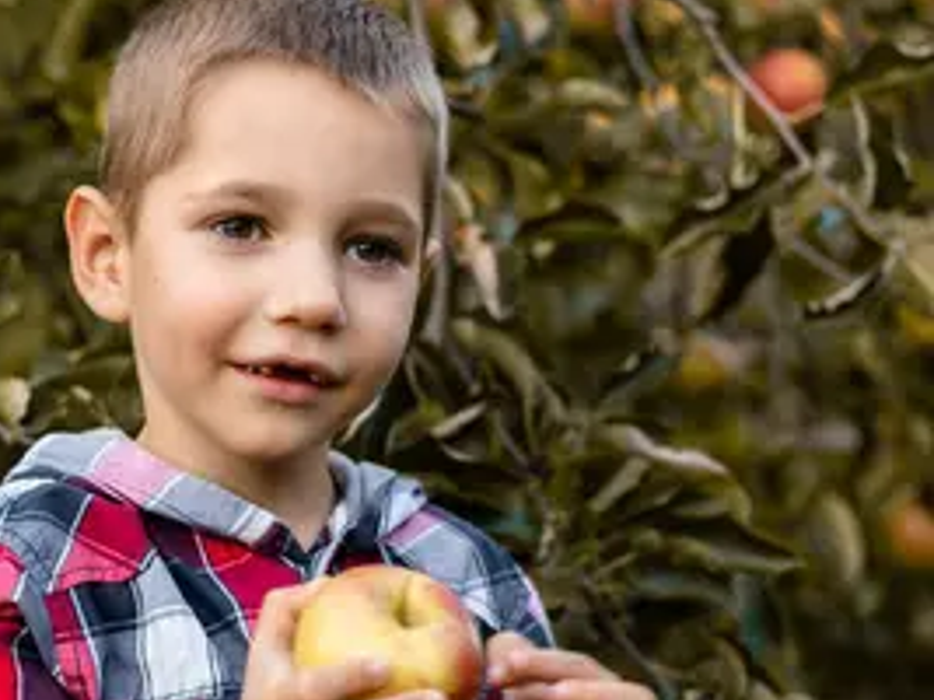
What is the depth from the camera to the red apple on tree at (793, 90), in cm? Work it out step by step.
Edges: (750, 81), (828, 81)
Actual span across the line of sight ≈ 6.8 cm
Apparent span = 828 - 750 = 78 px
Focal length ≈ 2550 px
Distance = focal length * actual span / apparent span = 2550 * 6.8 / 78 = 222.3 cm
